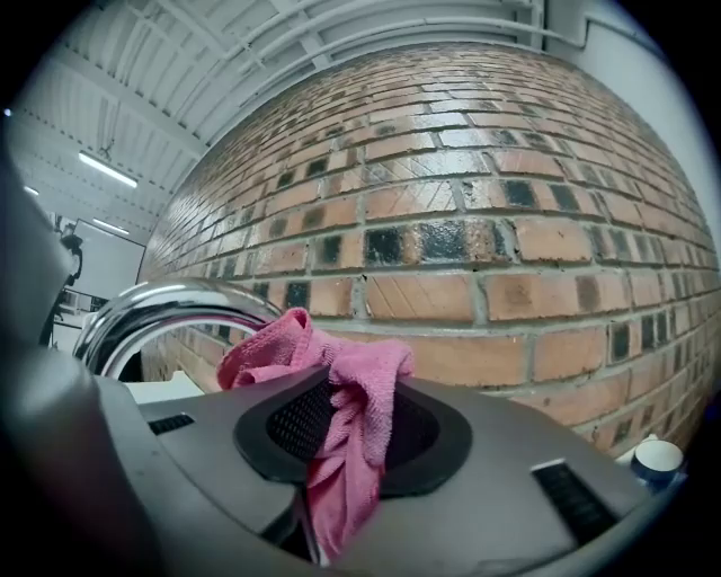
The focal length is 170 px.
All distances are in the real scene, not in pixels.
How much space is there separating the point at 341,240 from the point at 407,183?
0.117 meters

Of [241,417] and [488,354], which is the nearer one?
[241,417]

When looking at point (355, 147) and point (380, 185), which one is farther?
point (355, 147)

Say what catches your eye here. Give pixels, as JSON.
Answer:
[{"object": "cloth", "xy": [350, 418]}]

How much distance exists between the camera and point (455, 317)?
15.0 cm

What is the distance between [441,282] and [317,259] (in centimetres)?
15.5

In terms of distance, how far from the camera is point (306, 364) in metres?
0.104

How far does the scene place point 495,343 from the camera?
5.15 inches

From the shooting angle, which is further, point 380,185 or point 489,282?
point 380,185

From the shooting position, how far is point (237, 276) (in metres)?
0.290

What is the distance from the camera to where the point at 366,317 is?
0.600ft

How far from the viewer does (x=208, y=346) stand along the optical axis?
0.951 feet

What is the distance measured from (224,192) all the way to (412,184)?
59.3 centimetres

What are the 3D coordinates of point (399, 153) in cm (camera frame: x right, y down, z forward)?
(6.5, -20.0, 21.6)

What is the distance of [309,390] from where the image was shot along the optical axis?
0.079 m

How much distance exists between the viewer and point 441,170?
18.6cm

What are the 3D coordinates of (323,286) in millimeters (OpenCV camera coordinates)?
(-41, 1, 211)

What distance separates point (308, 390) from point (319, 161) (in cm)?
35.4
